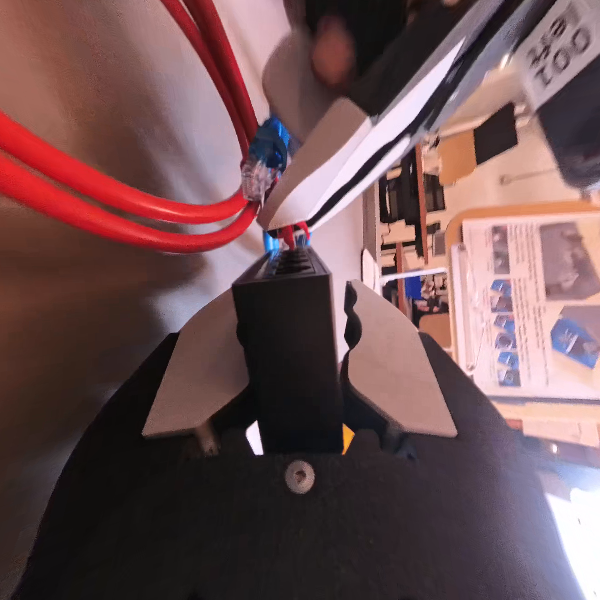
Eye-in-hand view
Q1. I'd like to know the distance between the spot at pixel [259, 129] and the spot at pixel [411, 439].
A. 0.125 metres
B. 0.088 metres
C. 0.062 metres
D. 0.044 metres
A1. A

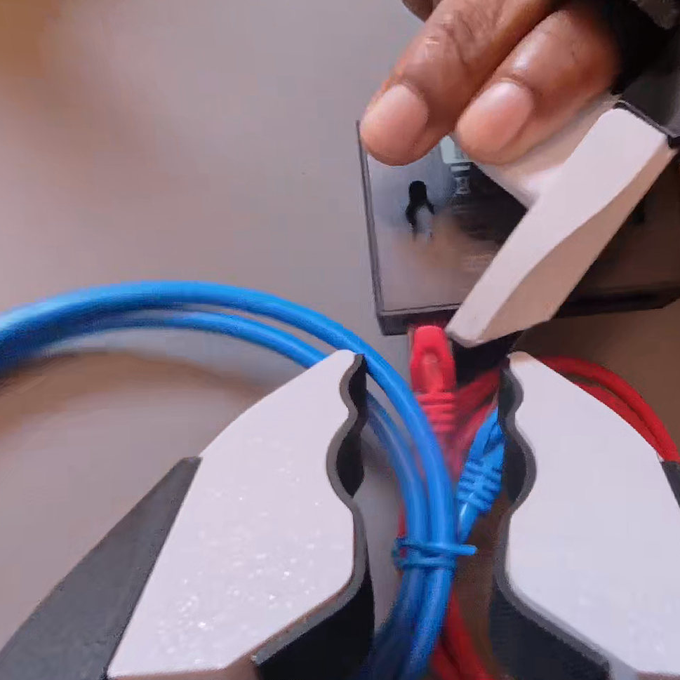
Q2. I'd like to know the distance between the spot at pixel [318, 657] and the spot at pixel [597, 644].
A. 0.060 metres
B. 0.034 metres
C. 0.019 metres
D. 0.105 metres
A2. B

